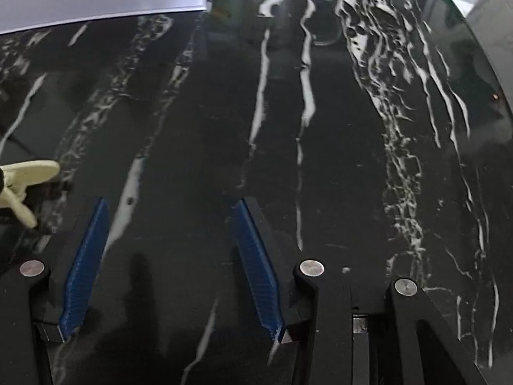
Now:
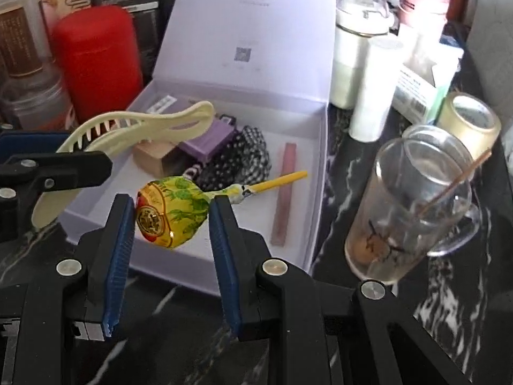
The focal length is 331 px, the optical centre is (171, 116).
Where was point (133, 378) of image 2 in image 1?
[57, 102]
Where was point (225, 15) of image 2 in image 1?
out of view
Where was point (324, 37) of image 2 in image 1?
out of view
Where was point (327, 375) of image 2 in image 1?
on the gripper
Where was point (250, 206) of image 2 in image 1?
out of view
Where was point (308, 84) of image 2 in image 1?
out of view
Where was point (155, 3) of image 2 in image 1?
out of view
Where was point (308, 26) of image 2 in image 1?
out of view
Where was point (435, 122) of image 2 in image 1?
out of view
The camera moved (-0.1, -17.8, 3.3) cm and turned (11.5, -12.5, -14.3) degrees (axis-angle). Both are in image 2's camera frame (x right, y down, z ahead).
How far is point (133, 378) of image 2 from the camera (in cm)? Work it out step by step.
Match in image 1: (57, 102)
Lens distortion: too large to triangulate
Depth ≈ 19.4 cm
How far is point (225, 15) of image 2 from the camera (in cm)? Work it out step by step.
Match in image 1: out of view, so can't triangulate
Depth ≈ 41.8 cm
